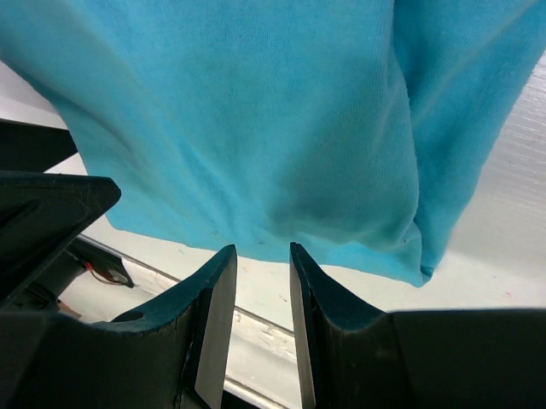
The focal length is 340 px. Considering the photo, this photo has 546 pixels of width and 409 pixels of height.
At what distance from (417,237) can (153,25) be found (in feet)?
0.425

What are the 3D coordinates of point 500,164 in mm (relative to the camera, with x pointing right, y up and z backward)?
(86, 16, -127)

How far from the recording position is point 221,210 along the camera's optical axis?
167 millimetres

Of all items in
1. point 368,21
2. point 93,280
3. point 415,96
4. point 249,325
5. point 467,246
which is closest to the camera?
point 368,21

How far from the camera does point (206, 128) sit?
130mm

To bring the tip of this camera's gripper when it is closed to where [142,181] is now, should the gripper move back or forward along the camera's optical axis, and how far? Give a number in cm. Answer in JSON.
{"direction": "forward", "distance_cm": 4.4}

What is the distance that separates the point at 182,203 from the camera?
178mm

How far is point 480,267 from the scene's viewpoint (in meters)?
0.172

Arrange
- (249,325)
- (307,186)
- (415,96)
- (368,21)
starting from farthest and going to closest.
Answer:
1. (249,325)
2. (307,186)
3. (415,96)
4. (368,21)

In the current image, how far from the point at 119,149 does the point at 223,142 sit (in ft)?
0.277

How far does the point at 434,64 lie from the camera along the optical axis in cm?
9.4

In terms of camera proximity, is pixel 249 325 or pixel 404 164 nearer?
pixel 404 164

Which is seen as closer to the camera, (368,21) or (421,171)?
(368,21)

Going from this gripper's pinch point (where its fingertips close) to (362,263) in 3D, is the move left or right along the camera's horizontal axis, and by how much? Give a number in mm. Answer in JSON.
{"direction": "right", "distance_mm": 51}

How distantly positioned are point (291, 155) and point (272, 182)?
0.019 metres

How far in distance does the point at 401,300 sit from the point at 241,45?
19.1 cm

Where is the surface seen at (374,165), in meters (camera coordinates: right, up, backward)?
(0.033, 0.014, -0.112)

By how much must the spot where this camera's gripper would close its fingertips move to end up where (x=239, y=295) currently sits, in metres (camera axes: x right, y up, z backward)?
(-0.031, -0.071, -0.194)

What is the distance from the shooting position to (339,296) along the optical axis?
87mm

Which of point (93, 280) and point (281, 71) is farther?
point (93, 280)

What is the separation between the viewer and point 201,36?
0.103 m

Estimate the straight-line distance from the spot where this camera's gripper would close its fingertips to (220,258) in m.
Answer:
0.031

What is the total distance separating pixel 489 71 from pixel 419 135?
0.029 metres

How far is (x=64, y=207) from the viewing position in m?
0.150

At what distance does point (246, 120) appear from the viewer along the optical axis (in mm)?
119

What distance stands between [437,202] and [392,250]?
0.099ft

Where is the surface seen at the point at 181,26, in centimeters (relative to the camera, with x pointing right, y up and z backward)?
(-2.9, 5.6, -10.5)
